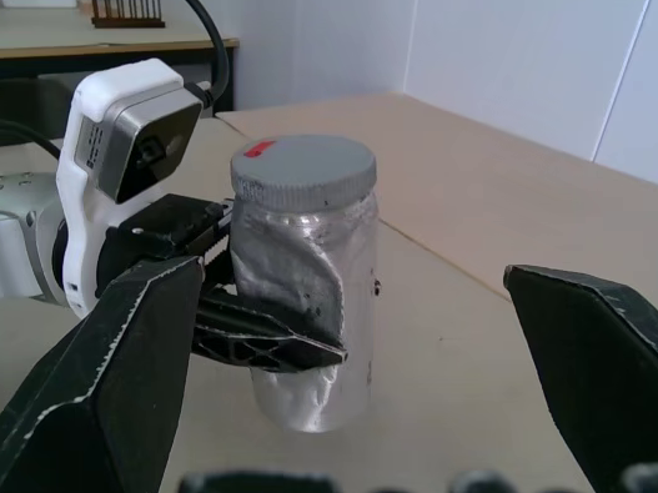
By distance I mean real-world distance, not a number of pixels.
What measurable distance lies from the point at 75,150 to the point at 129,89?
1.22 inches

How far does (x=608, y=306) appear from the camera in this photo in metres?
0.073

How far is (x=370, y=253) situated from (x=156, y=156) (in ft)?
0.292

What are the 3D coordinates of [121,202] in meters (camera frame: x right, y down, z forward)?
(-0.081, -0.017, 0.189)

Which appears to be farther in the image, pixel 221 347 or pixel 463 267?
pixel 463 267

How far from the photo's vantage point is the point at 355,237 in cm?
17.6

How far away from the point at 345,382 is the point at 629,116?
660 millimetres

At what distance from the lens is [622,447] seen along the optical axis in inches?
2.80

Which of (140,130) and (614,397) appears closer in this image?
(614,397)

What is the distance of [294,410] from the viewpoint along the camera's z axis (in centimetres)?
20.5

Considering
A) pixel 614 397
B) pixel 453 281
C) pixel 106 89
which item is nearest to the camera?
pixel 614 397

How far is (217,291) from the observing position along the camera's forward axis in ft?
0.646

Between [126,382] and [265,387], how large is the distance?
0.147 meters

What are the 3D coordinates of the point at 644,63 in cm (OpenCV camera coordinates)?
(41.3, -24.0, 63.7)

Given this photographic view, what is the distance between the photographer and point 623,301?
7.4cm

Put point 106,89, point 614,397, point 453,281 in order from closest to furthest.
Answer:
1. point 614,397
2. point 106,89
3. point 453,281

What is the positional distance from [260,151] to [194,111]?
0.096ft

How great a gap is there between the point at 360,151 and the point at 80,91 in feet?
0.328

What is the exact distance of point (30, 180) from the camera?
22.8cm

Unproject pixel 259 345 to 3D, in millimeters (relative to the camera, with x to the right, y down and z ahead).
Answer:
(-25, 35, 178)

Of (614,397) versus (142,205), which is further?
(142,205)

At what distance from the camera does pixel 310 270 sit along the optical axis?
0.572 ft

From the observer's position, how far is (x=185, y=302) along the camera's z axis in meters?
0.089
